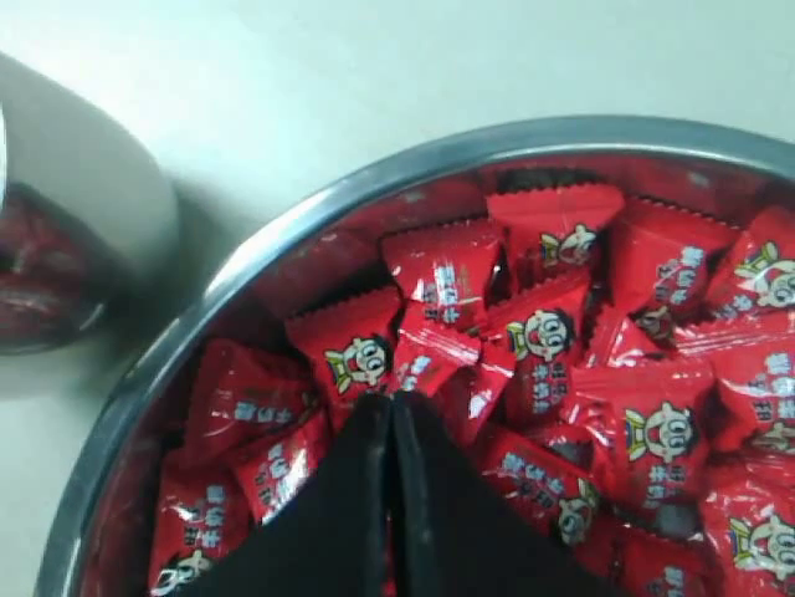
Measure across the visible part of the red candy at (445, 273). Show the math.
Actual size ≈ 2.5 cm
Edges: (438, 226), (455, 328)
Size in pixels = sqrt((455 - 438)^2 + (328 - 226)^2) = 103 px
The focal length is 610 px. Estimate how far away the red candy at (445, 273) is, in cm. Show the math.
Depth = focal length * actual size / size in pixels = 610 * 2.5 / 103 = 14.8 cm
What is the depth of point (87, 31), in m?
0.188
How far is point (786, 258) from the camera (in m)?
0.131
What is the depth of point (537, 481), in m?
0.134
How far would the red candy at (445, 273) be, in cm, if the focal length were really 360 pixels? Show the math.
Depth = focal length * actual size / size in pixels = 360 * 2.5 / 103 = 8.7 cm
